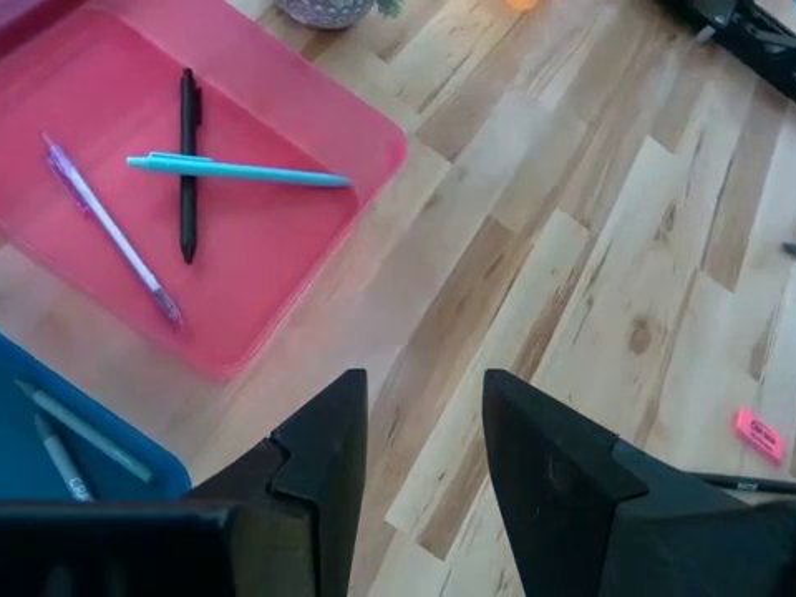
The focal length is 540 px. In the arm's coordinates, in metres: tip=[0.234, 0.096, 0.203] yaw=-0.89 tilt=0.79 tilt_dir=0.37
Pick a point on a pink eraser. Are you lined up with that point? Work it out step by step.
Pink eraser: at (755, 431)
Spot straight below the gripper: (290, 480)
Error right in the picture ≈ 0.358 m
Error up in the picture ≈ 0.041 m
Picture right, in the arm's axes = (cos(yaw), sin(yaw)) = (cos(-0.89), sin(-0.89)) = (0.629, -0.777)
Picture up, in the arm's axes = (-sin(yaw), cos(yaw)) = (0.777, 0.629)
Move = error right × picture right + error up × picture up = 0.358 × (0.629, -0.777) + 0.041 × (0.777, 0.629) = (0.257, -0.252) m
New position = tip + move = (0.234, 0.096) + (0.257, -0.252) = (0.491, -0.156) m
Distance to move = √(0.257² + (-0.252)²) = 0.360 m
Lined up (within 0.02 m)? 0.360 ≥ 0.02, so no
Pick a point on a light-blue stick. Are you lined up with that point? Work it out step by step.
Light-blue stick: at (179, 165)
Spot straight below the gripper: (290, 480)
Error right in the picture ≈ -0.083 m
Error up in the picture ≈ 0.183 m
Picture right, in the arm's axes = (cos(yaw), sin(yaw)) = (cos(-0.89), sin(-0.89)) = (0.629, -0.777)
Picture up, in the arm's axes = (-sin(yaw), cos(yaw)) = (0.777, 0.629)
Move = error right × picture right + error up × picture up = -0.083 × (0.629, -0.777) + 0.183 × (0.777, 0.629) = (0.090, 0.180) m
New position = tip + move = (0.234, 0.096) + (0.090, 0.180) = (0.324, 0.276) m
Distance to move = √(0.090² + 0.180²) = 0.201 m
Lined up (within 0.02 m)? 0.201 ≥ 0.02, so no
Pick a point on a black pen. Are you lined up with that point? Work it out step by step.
Black pen: at (191, 92)
Spot straight below the gripper: (290, 480)
Error right in the picture ≈ -0.085 m
Error up in the picture ≈ 0.250 m
Picture right, in the arm's axes = (cos(yaw), sin(yaw)) = (cos(-0.89), sin(-0.89)) = (0.629, -0.777)
Picture up, in the arm's axes = (-sin(yaw), cos(yaw)) = (0.777, 0.629)
Move = error right × picture right + error up × picture up = -0.085 × (0.629, -0.777) + 0.250 × (0.777, 0.629) = (0.141, 0.223) m
New position = tip + move = (0.234, 0.096) + (0.141, 0.223) = (0.375, 0.319) m
Distance to move = √(0.141² + 0.223²) = 0.264 m
Lined up (within 0.02 m)? 0.264 ≥ 0.02, so no
